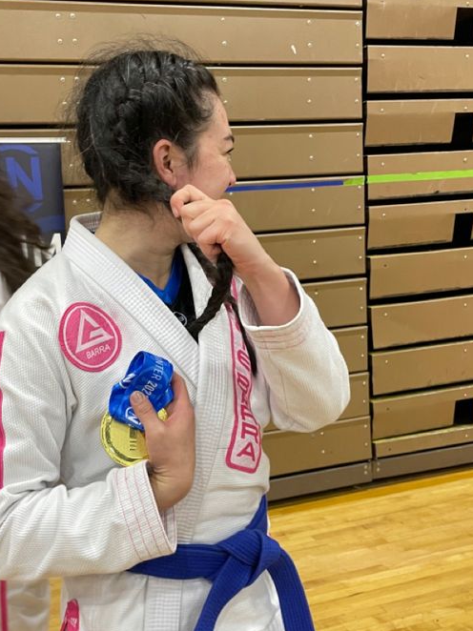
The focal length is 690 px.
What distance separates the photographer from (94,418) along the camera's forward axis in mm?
879

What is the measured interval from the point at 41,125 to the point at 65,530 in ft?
8.34

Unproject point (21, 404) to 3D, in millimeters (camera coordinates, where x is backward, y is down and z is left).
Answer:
(-817, 108, 261)

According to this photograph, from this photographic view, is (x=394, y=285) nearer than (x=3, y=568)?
No

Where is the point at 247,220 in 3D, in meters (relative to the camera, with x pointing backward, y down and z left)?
(-3.33, -0.45, -0.05)

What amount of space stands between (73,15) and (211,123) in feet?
7.79

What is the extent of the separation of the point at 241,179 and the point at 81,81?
2362 millimetres

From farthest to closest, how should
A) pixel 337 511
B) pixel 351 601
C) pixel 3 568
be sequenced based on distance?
pixel 337 511, pixel 351 601, pixel 3 568

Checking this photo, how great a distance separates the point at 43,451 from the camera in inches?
32.8

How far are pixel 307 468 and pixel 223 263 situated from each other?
278cm

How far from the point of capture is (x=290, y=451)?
3464 mm

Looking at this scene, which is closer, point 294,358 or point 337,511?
point 294,358

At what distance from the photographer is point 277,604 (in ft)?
3.40

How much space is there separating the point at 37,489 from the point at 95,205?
47 cm

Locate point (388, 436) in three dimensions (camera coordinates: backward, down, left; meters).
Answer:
(-3.73, 0.65, -0.82)

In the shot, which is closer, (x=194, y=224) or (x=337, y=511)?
(x=194, y=224)

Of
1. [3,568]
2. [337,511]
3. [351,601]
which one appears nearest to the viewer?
[3,568]

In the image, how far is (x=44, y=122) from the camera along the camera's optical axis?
299cm

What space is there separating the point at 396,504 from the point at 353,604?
1.02 metres

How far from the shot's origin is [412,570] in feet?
8.89

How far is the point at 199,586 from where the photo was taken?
2.98ft

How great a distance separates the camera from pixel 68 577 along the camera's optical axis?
2.87ft

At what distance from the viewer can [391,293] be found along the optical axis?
3691mm
